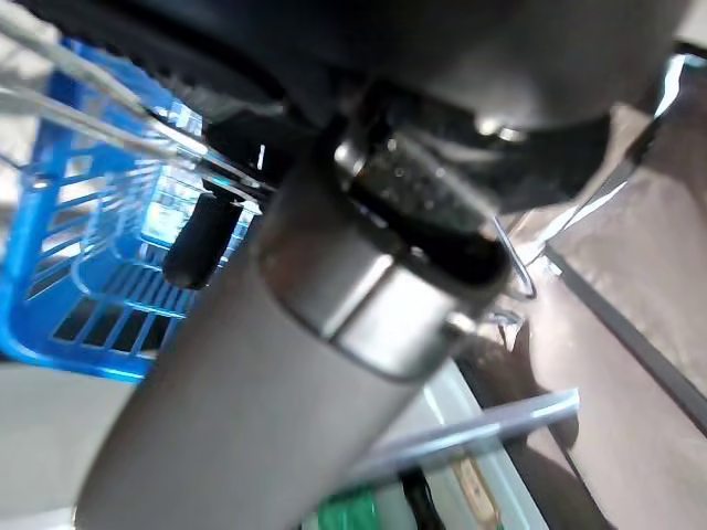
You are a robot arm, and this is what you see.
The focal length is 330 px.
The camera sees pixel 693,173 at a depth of 0.725 meters.
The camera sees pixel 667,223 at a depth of 0.774 meters.
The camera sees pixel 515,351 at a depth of 1.086 meters.
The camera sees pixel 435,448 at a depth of 0.544 meters.
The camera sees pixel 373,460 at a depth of 0.495 meters.
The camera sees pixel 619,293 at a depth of 0.817 meters.
